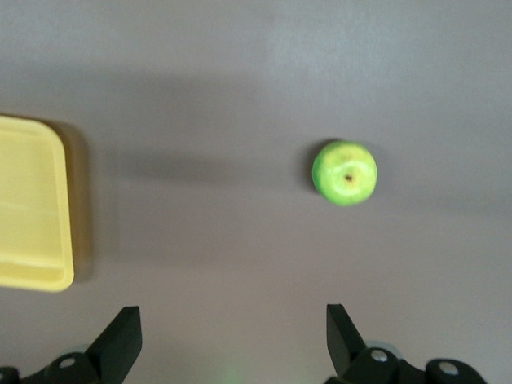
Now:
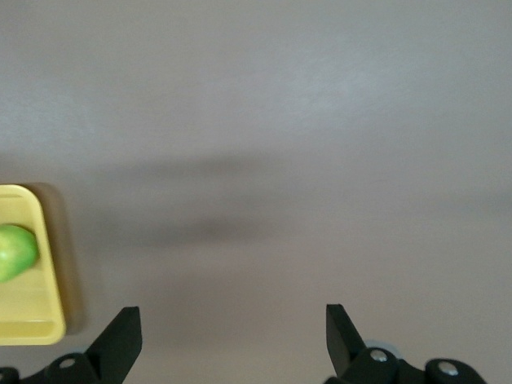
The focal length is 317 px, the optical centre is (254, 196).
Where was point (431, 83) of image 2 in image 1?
[501, 103]
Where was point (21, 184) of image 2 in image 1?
[41, 120]
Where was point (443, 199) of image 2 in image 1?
[472, 214]
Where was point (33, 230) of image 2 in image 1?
[49, 172]
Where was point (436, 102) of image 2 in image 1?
[499, 123]
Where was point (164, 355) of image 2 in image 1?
[170, 313]
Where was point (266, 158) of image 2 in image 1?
[320, 145]
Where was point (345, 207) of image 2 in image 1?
[382, 206]
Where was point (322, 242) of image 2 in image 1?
[351, 234]
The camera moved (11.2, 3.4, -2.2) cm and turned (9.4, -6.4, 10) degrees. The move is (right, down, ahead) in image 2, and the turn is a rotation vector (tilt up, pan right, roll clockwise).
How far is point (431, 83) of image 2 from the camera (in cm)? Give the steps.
Match in image 1: (501, 103)
Lens distortion: small
Corrected for the turn = (501, 103) rotated by (-9.4, 6.4, -10) degrees = (532, 105)
Parallax in x = 532 − 431 = 101 px
Pixels from centre = 532 − 254 = 278 px
Depth = (focal length × move right − pixels from centre × move ahead) / parallax = (317 × 11.2 − 278 × (-2.2)) / 101 = (3550.4 − (-611.6)) / 101 = 4162 / 101 = 41.2 cm
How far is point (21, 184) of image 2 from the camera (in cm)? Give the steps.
Match in image 1: (41, 120)
Lens distortion: small
Corrected for the turn = (41, 120) rotated by (-9.4, 6.4, -10) degrees = (87, 208)
Parallax in x = 87 − 21 = 66 px
Pixels from centre = 87 − 254 = -167 px
Depth = (focal length × move right − pixels from centre × move ahead) / parallax = (317 × 11.2 − (-167) × (-2.2)) / 66 = (3550.4 − 367.4) / 66 = 3183 / 66 = 48.2 cm
